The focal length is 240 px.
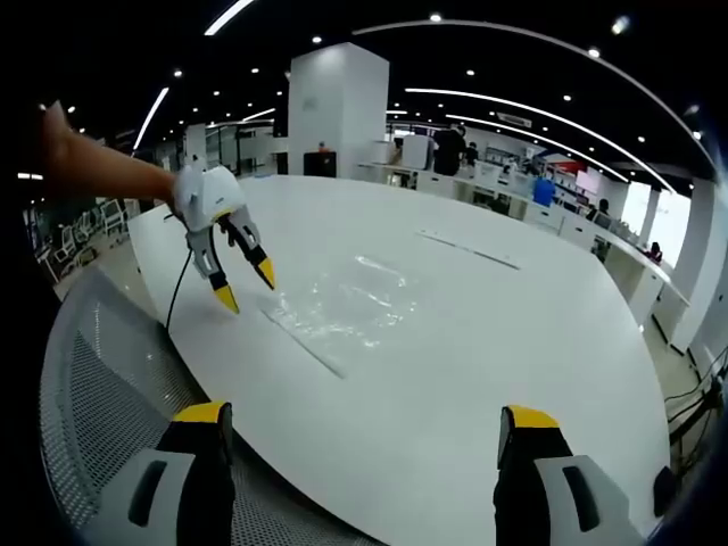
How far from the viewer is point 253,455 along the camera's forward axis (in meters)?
0.168

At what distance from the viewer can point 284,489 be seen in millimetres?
146

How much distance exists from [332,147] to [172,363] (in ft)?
9.586

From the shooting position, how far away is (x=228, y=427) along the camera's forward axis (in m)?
0.079

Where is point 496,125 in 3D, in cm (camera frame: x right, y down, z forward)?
(342.0, -430.7, 442.6)

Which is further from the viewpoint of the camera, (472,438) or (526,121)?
(526,121)

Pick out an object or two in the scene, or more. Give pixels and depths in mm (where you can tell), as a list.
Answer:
- bag (353, 302): 360 mm
- mesh chair (102, 398)

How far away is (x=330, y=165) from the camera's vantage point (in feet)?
8.394

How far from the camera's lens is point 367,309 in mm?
345

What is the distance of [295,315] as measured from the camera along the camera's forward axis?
1.071ft

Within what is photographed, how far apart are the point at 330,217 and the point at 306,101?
9.352ft

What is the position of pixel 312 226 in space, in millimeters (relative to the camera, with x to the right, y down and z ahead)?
(-142, -175, 624)

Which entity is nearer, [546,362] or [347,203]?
[546,362]

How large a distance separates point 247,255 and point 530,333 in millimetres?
442

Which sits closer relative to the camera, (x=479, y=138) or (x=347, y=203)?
(x=347, y=203)

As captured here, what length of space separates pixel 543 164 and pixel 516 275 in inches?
235.88

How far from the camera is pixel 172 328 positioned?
0.909 feet

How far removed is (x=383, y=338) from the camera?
300mm
